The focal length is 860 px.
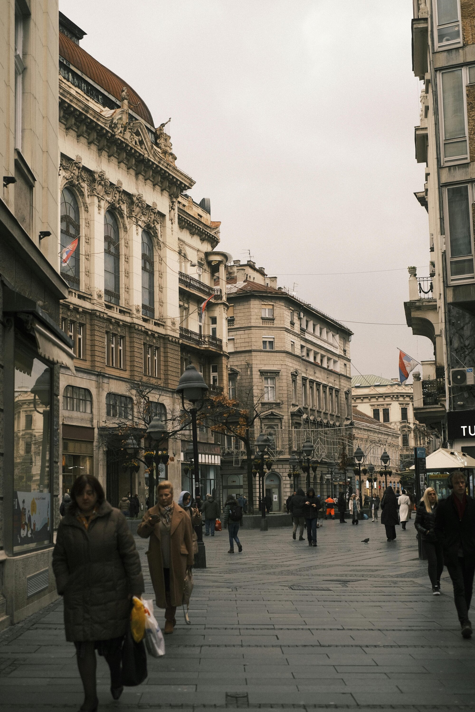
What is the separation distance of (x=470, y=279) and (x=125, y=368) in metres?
28.6

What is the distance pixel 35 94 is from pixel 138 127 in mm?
39445

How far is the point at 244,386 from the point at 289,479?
9232 millimetres

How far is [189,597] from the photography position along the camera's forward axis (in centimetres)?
1038

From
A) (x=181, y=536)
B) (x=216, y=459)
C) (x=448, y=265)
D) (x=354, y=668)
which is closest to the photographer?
(x=354, y=668)

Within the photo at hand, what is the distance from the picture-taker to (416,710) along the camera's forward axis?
6133 mm

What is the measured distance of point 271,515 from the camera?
136 ft

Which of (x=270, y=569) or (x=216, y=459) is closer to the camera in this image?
(x=270, y=569)

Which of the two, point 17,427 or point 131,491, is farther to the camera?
point 131,491

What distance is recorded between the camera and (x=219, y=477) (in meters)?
65.0

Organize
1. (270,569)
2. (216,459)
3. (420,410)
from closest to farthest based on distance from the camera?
(270,569)
(420,410)
(216,459)

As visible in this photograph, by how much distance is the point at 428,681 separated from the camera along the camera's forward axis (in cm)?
708

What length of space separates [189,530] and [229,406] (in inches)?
1704

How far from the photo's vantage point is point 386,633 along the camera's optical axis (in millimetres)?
9492

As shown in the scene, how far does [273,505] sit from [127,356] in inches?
1252

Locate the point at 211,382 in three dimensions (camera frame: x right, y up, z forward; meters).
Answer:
(-1.89, -1.96, 63.84)

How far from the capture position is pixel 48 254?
595 inches

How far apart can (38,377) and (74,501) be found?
7.04 metres

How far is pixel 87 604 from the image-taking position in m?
6.09

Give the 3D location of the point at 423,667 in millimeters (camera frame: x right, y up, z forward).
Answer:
(1645, -2755, 7633)

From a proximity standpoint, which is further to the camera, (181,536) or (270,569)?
(270,569)

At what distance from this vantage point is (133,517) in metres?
43.6

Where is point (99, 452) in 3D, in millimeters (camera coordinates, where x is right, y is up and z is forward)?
(-7296, -5101, 45562)
